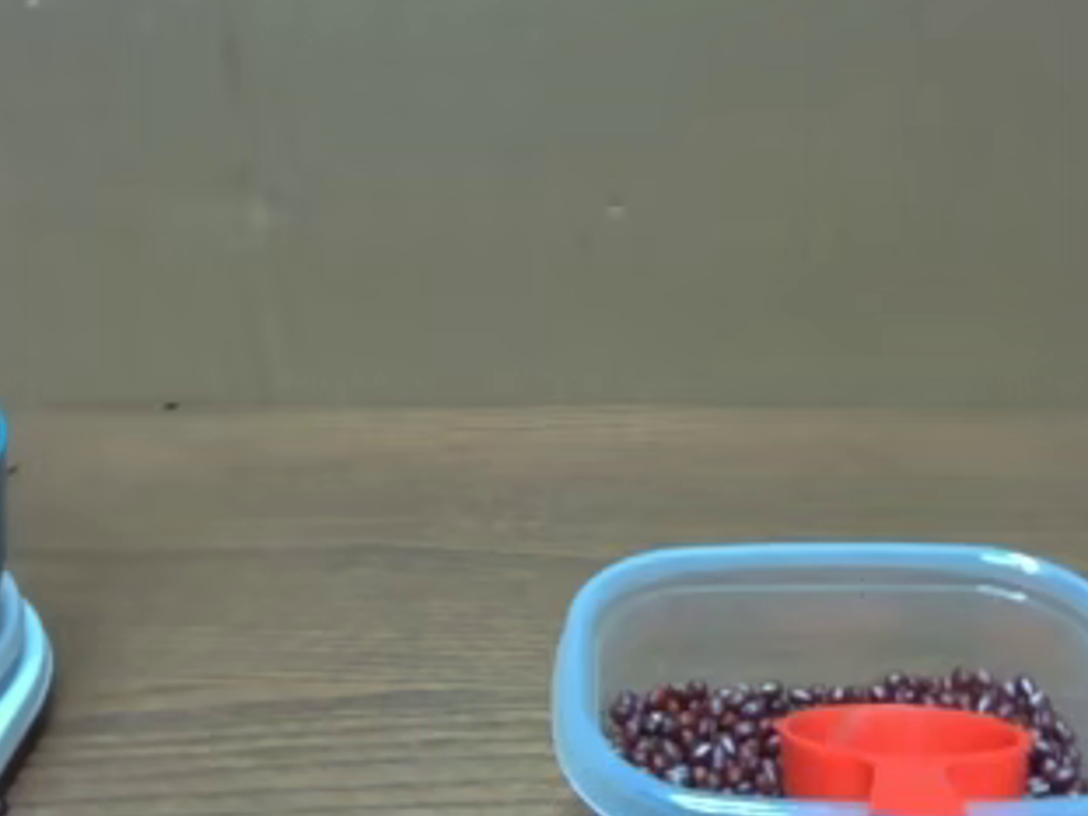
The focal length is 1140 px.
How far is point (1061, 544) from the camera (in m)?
0.494
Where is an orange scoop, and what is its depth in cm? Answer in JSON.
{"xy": [869, 761], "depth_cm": 27.4}
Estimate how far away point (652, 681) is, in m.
0.355
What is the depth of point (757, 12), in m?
0.546
